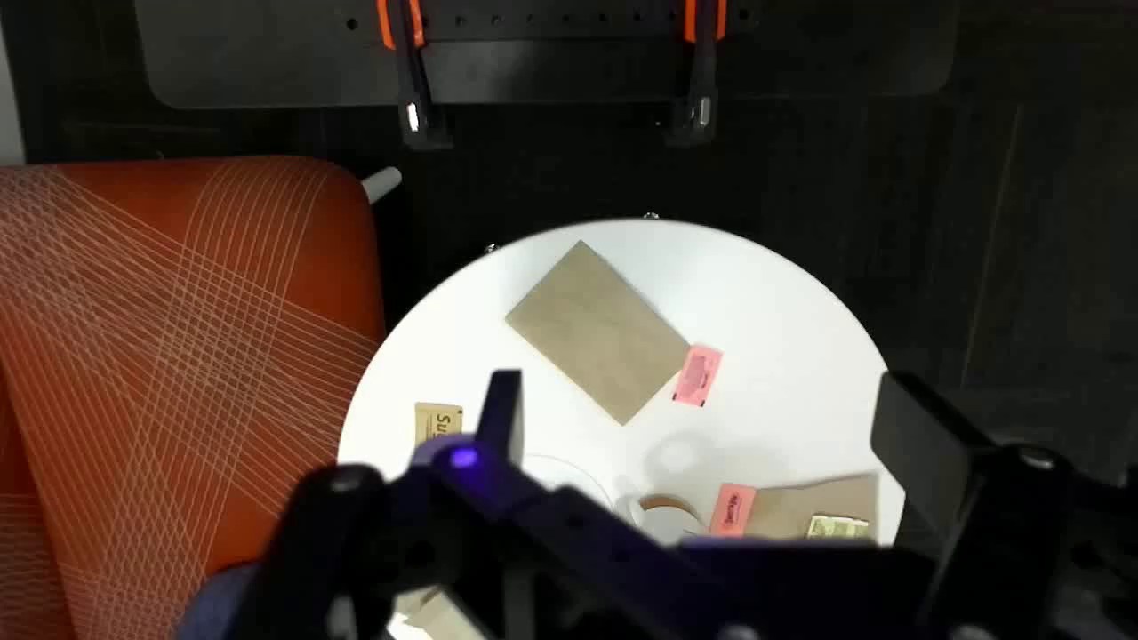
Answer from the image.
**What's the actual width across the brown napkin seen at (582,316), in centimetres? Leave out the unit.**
10.5

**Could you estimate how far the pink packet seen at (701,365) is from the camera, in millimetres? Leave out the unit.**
654

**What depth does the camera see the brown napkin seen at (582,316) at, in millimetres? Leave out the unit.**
632

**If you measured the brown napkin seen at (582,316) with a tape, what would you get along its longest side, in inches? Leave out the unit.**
6.4

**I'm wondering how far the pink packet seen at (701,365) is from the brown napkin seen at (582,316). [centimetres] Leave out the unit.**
13.0

